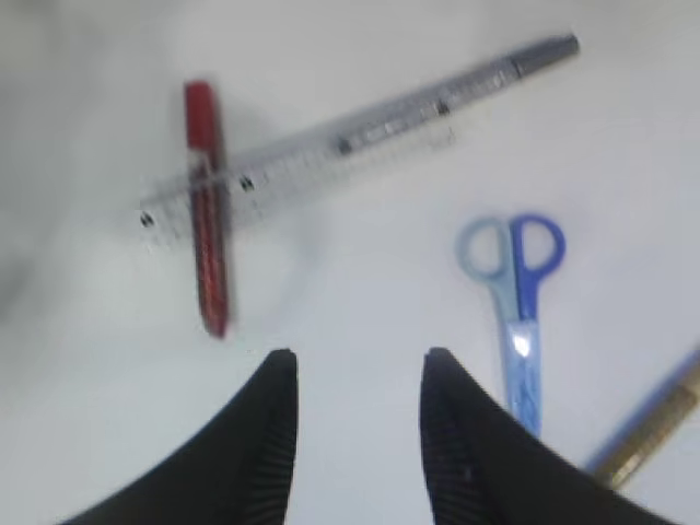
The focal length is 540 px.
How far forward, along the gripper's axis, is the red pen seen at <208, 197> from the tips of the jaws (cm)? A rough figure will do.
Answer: 15 centimeters
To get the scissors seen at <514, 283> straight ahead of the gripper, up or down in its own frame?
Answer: down
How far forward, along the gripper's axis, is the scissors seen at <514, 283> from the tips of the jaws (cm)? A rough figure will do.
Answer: 15 centimeters
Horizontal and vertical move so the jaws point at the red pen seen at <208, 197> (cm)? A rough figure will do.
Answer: left: 7 centimeters, then up: 0 centimeters
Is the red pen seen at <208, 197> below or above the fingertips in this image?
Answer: above
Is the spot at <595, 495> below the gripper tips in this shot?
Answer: yes
